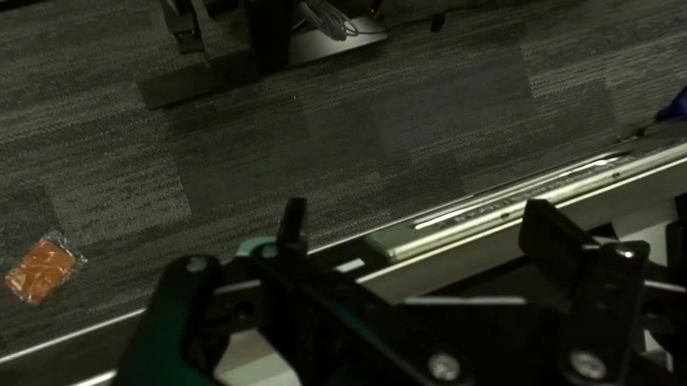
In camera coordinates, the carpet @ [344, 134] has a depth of 1.172 metres.
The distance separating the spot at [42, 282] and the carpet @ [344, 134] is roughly 0.920 metres.
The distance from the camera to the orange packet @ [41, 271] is 1.062 metres.
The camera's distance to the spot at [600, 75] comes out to 1.292 metres.
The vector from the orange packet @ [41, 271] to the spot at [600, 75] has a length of 1.773 metres.
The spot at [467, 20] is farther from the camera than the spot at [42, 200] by 0.159 metres.
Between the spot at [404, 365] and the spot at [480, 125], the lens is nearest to the spot at [404, 365].
